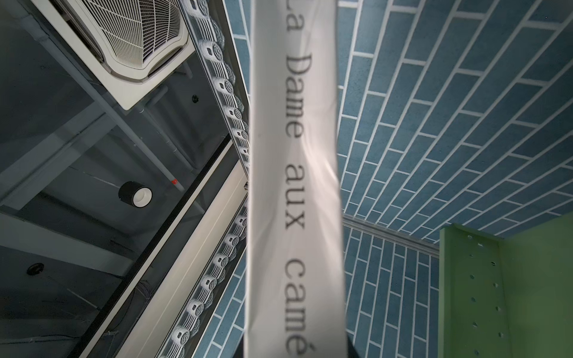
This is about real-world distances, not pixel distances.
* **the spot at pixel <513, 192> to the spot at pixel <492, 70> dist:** 12 in
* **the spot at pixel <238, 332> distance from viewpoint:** 25 in
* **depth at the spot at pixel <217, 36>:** 17 in
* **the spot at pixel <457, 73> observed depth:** 13 in
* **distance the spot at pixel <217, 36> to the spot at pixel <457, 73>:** 18 in
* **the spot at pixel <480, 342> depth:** 10 in
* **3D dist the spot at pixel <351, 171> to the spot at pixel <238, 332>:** 23 in
